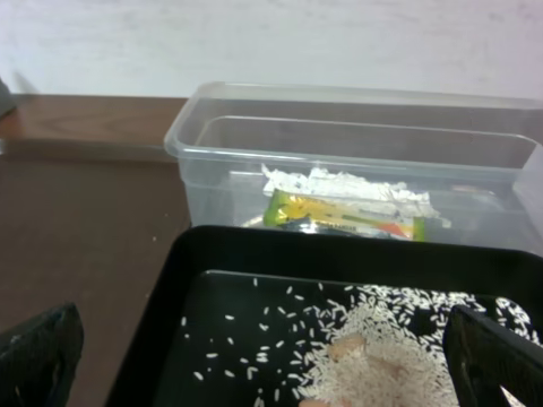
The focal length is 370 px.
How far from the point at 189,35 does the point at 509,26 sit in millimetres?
447

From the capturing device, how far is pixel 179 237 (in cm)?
26.9

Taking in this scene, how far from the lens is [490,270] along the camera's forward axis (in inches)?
11.02

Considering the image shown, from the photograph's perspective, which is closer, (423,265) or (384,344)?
(384,344)

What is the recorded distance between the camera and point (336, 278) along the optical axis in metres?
0.292

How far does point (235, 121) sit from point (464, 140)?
0.732 ft

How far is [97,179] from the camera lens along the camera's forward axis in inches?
15.48

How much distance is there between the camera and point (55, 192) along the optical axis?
1.219ft

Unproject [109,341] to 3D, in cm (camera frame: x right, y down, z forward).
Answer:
(-11.0, 9.3, 24.3)

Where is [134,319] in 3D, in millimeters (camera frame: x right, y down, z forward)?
(-98, 82, 257)

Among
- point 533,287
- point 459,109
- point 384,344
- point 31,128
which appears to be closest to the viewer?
point 384,344

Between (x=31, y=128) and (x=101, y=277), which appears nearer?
(x=101, y=277)

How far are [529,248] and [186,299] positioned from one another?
0.896ft

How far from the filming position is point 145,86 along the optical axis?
22.59 inches

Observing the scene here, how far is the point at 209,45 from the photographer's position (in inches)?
21.10

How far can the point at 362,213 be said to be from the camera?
0.952 ft

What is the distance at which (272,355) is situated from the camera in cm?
24.1

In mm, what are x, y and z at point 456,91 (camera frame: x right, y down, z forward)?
(283, -173, 570)

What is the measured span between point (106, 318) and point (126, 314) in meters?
0.013

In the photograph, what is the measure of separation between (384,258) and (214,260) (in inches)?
5.17

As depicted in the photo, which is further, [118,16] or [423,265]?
[118,16]

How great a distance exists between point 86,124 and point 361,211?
406 mm

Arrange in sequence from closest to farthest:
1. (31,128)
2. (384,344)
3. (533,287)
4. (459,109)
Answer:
(384,344) < (533,287) < (459,109) < (31,128)
